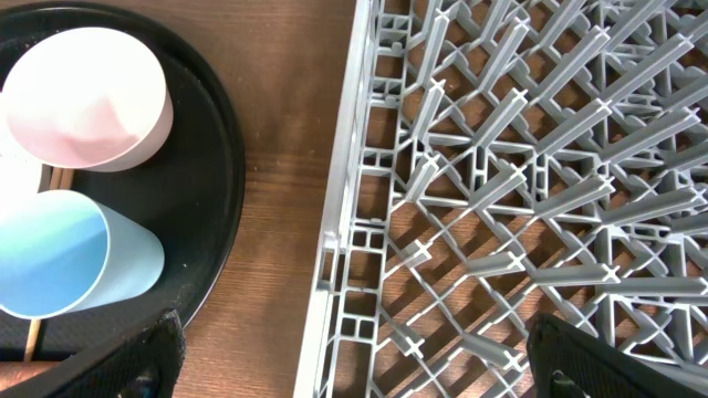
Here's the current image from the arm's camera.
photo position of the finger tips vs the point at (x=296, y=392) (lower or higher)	Higher.
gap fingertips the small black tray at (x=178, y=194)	0.266 m.
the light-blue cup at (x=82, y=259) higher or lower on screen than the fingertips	Higher.
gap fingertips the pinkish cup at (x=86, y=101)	0.352 m.
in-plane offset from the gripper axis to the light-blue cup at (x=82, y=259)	Left: 0.204 m, down: 0.083 m.
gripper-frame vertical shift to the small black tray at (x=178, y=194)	Down: 0.055 m.
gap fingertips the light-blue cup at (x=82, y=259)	0.268 m.
